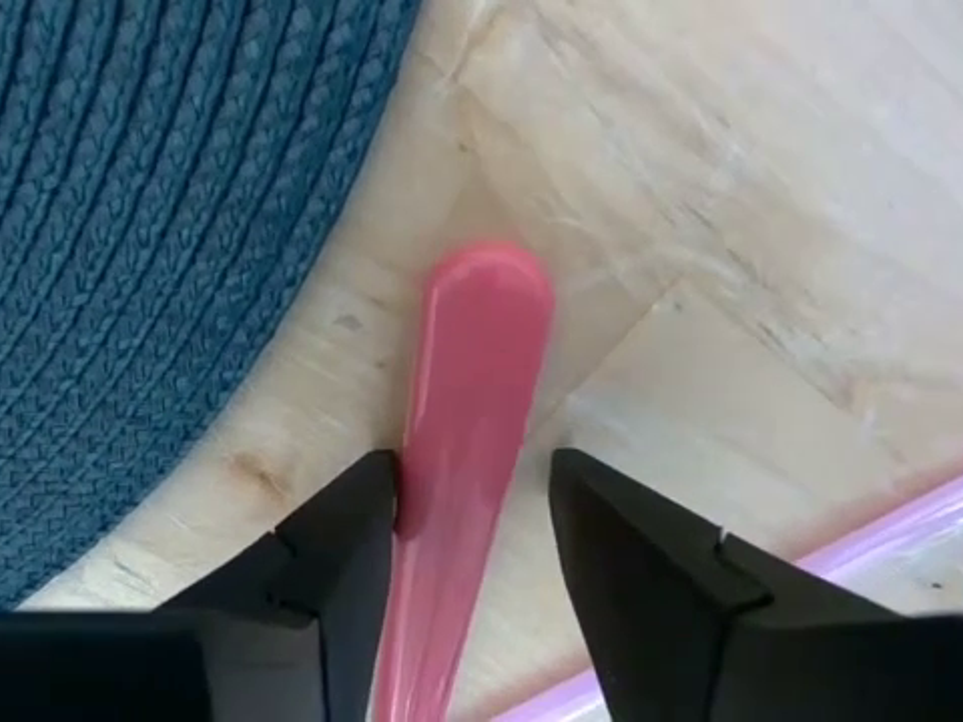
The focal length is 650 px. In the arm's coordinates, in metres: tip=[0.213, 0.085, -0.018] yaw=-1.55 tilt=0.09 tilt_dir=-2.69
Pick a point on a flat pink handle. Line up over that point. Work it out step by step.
Flat pink handle: at (480, 341)
Where the gripper would land: (468, 476)
Error right in the image ≈ 0.000 m
Error up in the image ≈ 0.027 m
Image right, in the arm's axes = (cos(yaw), sin(yaw)) = (cos(-1.55), sin(-1.55)) = (0.021, -1.000)
Image up, in the arm's axes = (-sin(yaw), cos(yaw)) = (1.000, 0.021)
Move = error right × image right + error up × image up = 0.000 × (0.021, -1.000) + 0.027 × (1.000, 0.021) = (0.027, 0.001) m
Target = tip + move = (0.213, 0.085) + (0.027, 0.001) = (0.240, 0.086) m
Distance to move = √(0.027² + 0.001²) = 0.027 m
Already lined up (within 0.02 m)? 0.027 ≥ 0.02, so no
